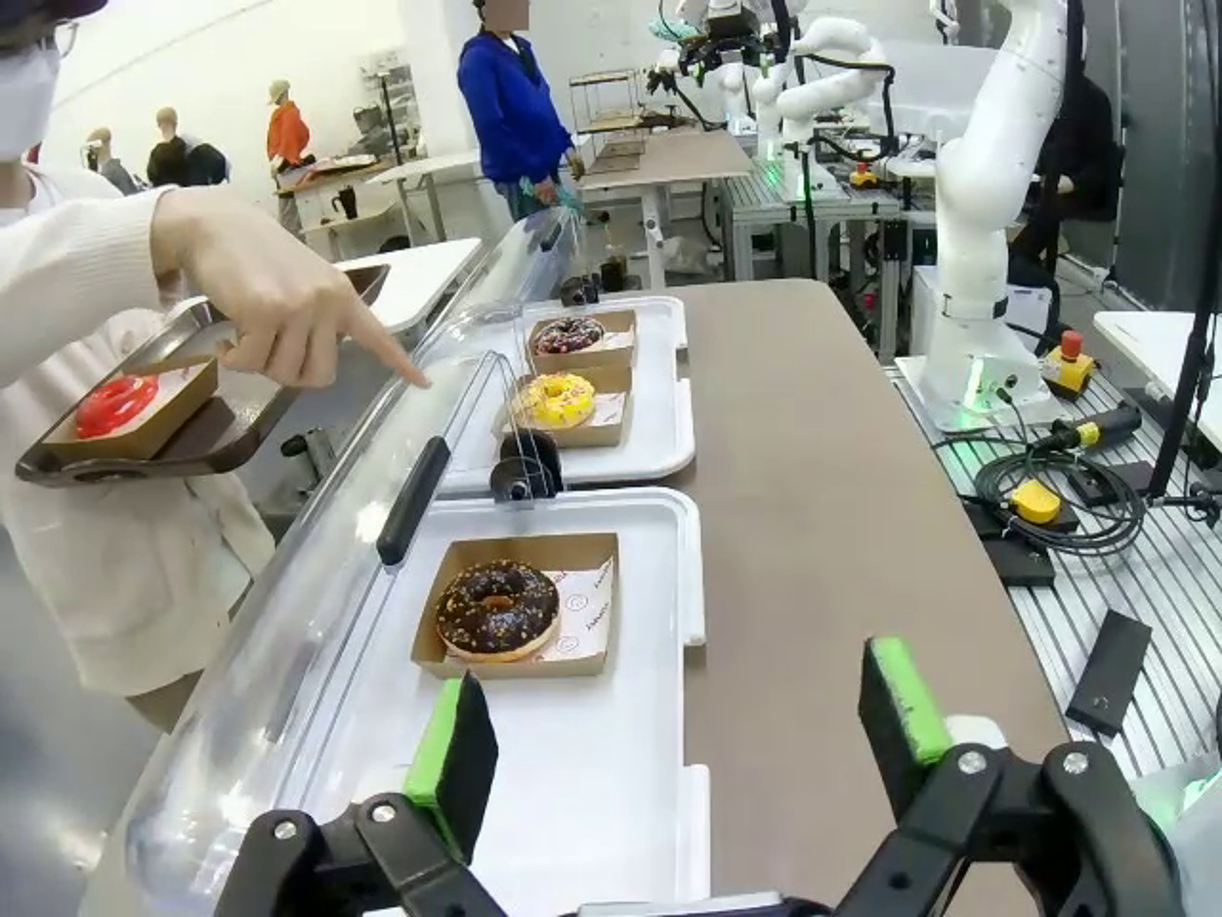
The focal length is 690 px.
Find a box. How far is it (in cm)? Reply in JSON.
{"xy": [579, 562], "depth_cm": 55.9}
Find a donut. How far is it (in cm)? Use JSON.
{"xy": [499, 610], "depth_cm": 50.2}
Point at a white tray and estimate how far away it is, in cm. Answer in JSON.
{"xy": [596, 810], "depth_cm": 37.9}
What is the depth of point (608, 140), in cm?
306.7
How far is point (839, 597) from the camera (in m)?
0.508
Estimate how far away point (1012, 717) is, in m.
0.387
